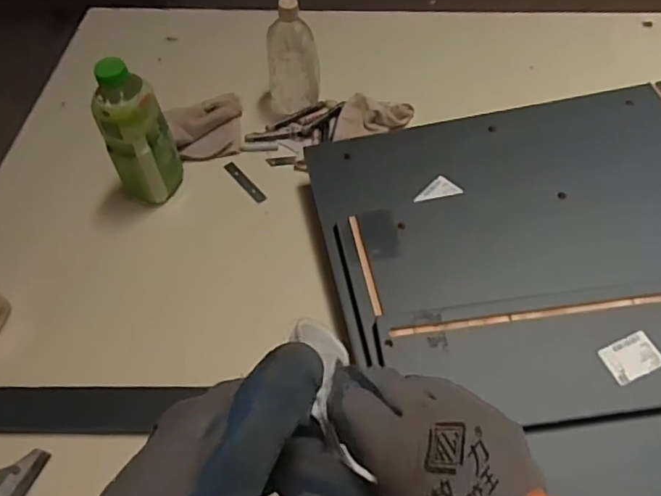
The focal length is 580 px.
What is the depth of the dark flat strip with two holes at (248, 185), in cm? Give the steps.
Opposite edges: (226, 163), (263, 202)
Actual size ≈ 8.3 cm
Apparent size = √((263 − 226)² + (202 − 163)²) = 54 px
Distance from the camera = focal length × actual size ÷ apparent size = 580 × 8.3 ÷ 54 = 89.1 cm
